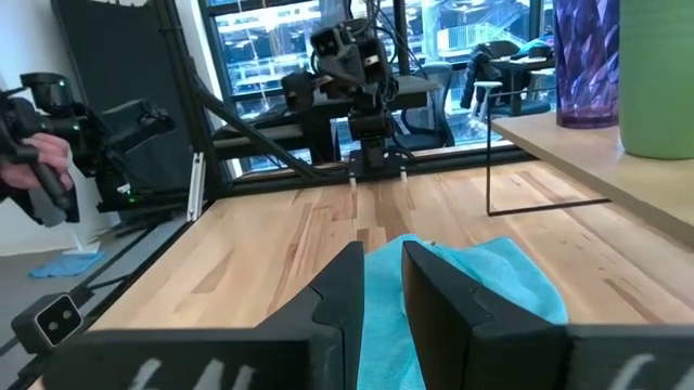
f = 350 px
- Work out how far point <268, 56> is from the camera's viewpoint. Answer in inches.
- 135.6 in
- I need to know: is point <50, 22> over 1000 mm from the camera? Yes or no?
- yes
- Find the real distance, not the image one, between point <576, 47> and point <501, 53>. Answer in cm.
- 296.9 cm
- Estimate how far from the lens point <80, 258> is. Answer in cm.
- 248.2 cm
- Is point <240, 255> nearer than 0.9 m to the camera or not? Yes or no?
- yes
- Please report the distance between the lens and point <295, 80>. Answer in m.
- 0.591 m
